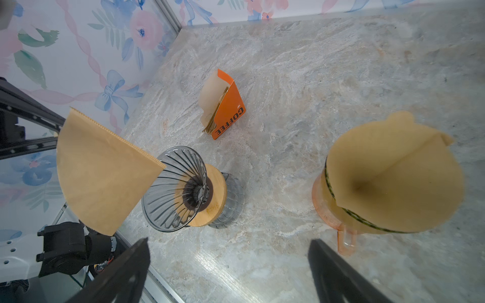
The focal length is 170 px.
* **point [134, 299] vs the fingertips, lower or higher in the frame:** lower
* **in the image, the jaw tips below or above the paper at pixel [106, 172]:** below
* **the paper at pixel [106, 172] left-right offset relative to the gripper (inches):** 5 left
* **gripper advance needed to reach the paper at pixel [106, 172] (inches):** 3
